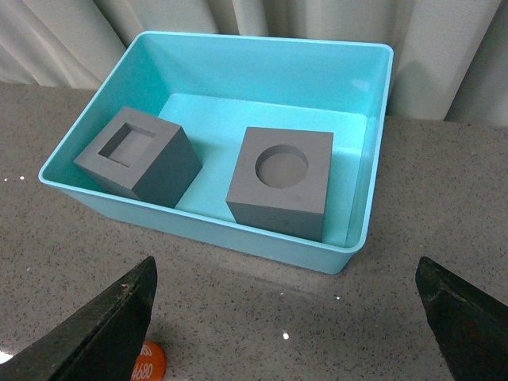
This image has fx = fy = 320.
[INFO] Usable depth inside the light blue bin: 4 inches
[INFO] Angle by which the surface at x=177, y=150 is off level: 89°
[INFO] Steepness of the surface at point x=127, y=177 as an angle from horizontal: 2°
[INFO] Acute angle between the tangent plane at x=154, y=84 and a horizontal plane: 86°
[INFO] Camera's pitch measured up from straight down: 32°
